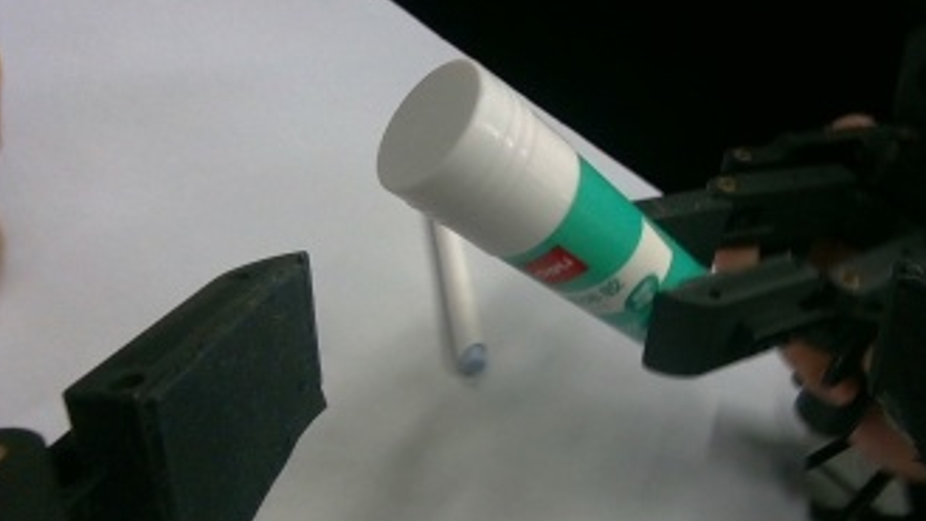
Operator: is the glue stick over 52mm wide
(yes/no)
Robot: No.
Operator: I'd like to know which is nearer the camera: the white pen or the glue stick.
Robot: The glue stick.
Operator: Report the longest visible dimension of the glue stick. In millimeters, please.
Robot: ~64mm.
